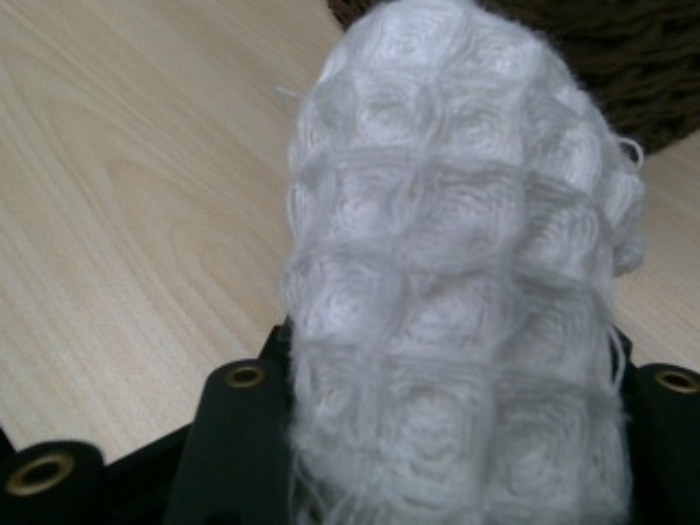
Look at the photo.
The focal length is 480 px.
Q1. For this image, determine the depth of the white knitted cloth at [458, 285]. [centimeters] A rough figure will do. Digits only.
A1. 6

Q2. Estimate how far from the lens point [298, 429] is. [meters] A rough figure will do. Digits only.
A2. 0.07

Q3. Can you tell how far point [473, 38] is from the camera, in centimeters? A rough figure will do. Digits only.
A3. 7

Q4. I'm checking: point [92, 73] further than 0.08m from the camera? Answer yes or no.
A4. Yes.

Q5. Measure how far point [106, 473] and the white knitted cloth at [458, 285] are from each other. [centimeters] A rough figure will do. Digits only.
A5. 5

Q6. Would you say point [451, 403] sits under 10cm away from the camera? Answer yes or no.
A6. Yes.

